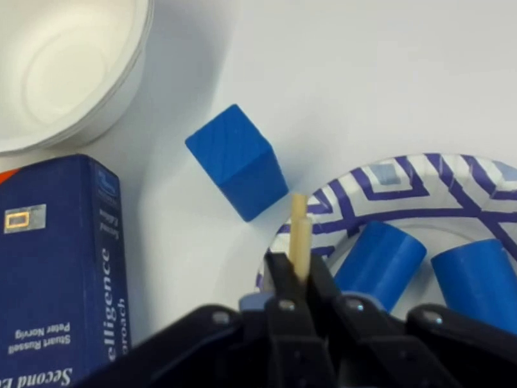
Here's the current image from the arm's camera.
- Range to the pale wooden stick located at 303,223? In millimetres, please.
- It's about 158 mm away.
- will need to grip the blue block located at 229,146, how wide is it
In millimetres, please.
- Somewhere near 29 mm.
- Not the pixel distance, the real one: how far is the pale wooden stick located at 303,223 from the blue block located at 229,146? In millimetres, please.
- I get 65 mm.
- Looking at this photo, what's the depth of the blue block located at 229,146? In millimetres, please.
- The depth is 207 mm.
